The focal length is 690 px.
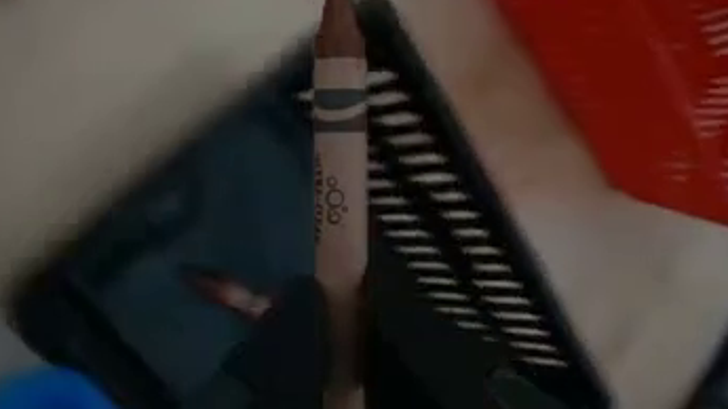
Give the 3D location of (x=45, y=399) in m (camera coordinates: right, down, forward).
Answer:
(-0.063, 0.039, 0.130)

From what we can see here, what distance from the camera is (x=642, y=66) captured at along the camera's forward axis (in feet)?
0.792

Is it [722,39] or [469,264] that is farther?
[722,39]

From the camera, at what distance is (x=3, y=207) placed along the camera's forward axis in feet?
0.565

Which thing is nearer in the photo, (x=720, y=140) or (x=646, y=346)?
(x=720, y=140)

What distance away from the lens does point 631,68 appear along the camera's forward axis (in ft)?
0.806

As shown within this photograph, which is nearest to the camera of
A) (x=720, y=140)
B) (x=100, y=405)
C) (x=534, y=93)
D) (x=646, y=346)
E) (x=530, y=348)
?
(x=100, y=405)

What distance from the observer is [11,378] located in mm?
177

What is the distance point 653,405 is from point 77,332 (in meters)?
0.287

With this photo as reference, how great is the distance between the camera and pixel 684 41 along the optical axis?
33.2 centimetres

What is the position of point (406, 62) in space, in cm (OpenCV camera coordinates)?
(1.0, -3.7, 17.7)

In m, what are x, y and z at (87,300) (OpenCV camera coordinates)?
(-0.078, 0.027, 0.185)

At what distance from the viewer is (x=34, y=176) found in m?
0.176

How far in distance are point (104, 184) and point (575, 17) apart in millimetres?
169

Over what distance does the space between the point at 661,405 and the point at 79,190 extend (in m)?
0.305

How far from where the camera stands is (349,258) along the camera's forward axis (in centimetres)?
10.3

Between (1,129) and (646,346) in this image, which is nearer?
(1,129)

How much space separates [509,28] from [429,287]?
112mm

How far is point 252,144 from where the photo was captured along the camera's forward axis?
0.211 meters

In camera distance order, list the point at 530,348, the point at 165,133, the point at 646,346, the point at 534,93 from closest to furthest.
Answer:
the point at 165,133, the point at 530,348, the point at 534,93, the point at 646,346

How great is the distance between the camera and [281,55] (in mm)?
219

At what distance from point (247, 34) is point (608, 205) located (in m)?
0.191

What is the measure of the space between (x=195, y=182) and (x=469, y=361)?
14.2 centimetres
